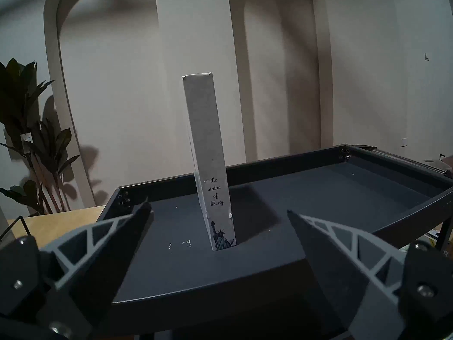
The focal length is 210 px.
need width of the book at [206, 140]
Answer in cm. roughly 4.3 centimeters
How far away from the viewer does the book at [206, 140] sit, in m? I'd estimate 0.289 meters.
